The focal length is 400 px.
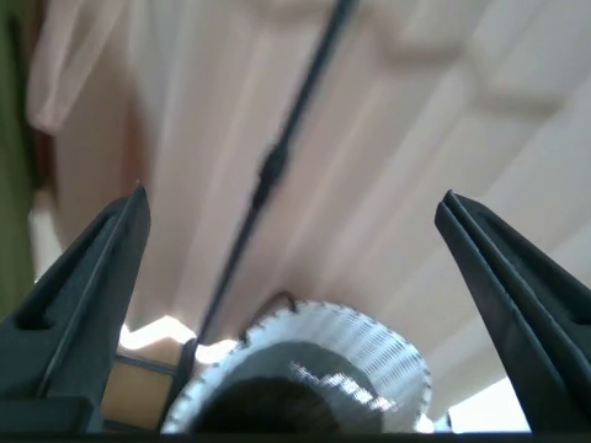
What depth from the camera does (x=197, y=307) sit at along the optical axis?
106.0 cm

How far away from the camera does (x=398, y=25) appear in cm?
57.2

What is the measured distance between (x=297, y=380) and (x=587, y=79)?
850mm

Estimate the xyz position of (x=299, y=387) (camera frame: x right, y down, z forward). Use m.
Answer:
(0.009, 0.422, 1.023)

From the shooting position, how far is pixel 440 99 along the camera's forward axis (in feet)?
2.16

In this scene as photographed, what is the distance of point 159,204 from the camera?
820 millimetres

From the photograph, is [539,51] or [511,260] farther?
[539,51]

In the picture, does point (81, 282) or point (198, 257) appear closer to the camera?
point (81, 282)

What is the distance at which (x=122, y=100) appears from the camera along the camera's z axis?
0.66 metres

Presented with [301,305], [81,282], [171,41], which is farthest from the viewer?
[301,305]

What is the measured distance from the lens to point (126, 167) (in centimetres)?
75.9

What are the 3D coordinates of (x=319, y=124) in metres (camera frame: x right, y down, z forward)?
(0.038, -0.159, 0.668)

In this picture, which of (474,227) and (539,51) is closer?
(474,227)

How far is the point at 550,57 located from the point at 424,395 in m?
0.62

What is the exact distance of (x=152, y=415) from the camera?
95.7 cm

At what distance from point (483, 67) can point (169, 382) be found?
0.97 metres

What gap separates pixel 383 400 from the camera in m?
0.88

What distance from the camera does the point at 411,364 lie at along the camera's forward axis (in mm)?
845

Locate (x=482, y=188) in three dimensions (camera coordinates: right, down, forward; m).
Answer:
(0.342, -0.060, 0.767)

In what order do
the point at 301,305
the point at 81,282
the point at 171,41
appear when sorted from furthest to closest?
the point at 301,305, the point at 171,41, the point at 81,282

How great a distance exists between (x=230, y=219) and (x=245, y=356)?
27.3 centimetres

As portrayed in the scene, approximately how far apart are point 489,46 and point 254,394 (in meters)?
0.88

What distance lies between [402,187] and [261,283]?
40.0cm
